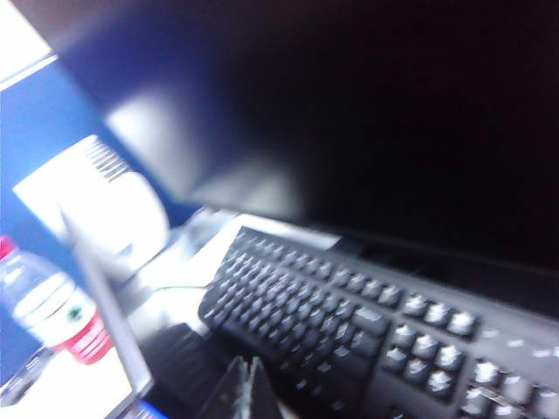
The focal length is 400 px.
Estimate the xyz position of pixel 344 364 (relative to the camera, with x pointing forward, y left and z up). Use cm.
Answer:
(34.1, -5.1, -13.4)

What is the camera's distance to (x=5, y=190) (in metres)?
0.72

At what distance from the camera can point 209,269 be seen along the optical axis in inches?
24.90

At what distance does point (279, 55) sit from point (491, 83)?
101 millimetres

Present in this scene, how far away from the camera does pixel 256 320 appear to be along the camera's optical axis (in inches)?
17.36

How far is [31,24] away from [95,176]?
0.950 feet

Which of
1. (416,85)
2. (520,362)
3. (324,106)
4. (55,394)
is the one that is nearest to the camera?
(416,85)

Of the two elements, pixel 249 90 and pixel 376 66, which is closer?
pixel 376 66

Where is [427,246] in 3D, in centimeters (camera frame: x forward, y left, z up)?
(24.2, -8.7, -2.3)

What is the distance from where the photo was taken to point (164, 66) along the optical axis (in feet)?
0.94

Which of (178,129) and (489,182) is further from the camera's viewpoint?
(178,129)

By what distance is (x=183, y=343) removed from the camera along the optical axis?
1.603 ft

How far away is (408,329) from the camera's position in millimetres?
318

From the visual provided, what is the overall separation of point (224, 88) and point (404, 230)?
0.14m

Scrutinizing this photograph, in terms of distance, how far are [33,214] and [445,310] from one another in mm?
751

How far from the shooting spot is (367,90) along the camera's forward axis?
7.02 inches

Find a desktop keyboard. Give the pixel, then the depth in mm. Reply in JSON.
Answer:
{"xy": [367, 332], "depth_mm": 342}

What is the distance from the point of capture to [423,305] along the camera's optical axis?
319 millimetres
